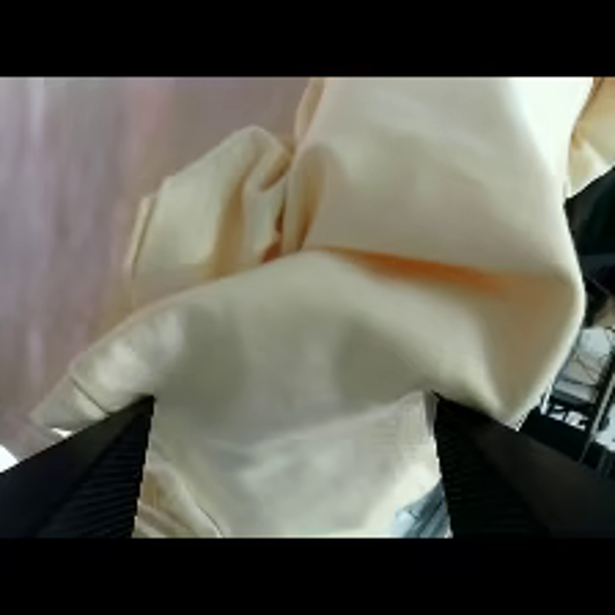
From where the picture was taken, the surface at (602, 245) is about 85.9 centimetres away.
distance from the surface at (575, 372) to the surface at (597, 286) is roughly 263.4 centimetres
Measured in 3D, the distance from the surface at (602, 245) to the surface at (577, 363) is 267.8 centimetres.
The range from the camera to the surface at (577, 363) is 330.2 centimetres.
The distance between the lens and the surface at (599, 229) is 82.9 centimetres.
